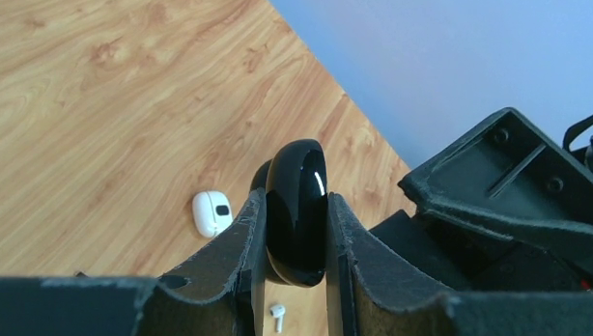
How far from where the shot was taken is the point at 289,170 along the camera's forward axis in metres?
0.144

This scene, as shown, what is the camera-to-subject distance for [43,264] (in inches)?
14.34

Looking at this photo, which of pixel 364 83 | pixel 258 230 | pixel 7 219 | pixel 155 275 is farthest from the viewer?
pixel 364 83

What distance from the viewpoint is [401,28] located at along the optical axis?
74.1 cm

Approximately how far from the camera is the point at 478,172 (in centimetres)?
16.4

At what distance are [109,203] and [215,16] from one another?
34.8 cm

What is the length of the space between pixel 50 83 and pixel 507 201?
435 mm

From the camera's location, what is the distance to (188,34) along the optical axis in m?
0.581

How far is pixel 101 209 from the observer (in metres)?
0.414

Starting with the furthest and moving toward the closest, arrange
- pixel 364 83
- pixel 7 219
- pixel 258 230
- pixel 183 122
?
pixel 364 83 > pixel 183 122 > pixel 7 219 > pixel 258 230

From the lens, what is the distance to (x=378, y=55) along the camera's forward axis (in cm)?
78.7

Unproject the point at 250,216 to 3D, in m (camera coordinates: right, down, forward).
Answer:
(-0.013, 0.014, 0.120)

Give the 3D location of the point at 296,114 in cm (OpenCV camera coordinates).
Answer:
(-0.1, -8.8, 68.5)

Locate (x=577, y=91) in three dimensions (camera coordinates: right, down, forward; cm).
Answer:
(48.6, -13.3, 70.4)

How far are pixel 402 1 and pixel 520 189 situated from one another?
24.58 inches

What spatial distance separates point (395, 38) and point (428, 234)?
2.020 feet

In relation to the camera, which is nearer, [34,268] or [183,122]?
[34,268]

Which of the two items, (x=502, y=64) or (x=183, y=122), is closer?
(x=183, y=122)

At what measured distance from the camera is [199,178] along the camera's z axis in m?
0.508

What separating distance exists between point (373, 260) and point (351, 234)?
0.018 metres

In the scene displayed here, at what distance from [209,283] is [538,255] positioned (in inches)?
6.73

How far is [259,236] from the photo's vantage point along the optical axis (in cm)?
10.8

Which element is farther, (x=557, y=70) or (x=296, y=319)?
(x=557, y=70)
